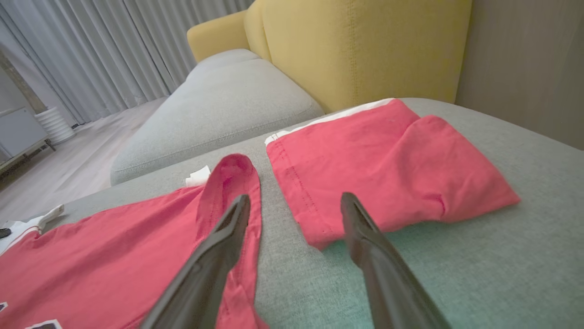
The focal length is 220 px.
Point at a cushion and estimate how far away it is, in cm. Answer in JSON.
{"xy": [495, 264], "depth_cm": 12.9}
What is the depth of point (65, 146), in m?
2.292
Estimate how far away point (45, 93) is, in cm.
260.9
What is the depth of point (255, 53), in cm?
183.6
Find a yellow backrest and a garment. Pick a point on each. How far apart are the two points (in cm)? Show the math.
Yellow backrest: pixel (363, 50), depth ≈ 45.5 cm
Garment: pixel (386, 154), depth ≈ 17.7 cm
Offset across the image ≈ 25.7 cm
Depth offset = 45.5 - 17.7 = 27.8 cm
Distance = √(offset across the image² + depth offset²) = √(25.7² + 27.8²) = 37.9 cm
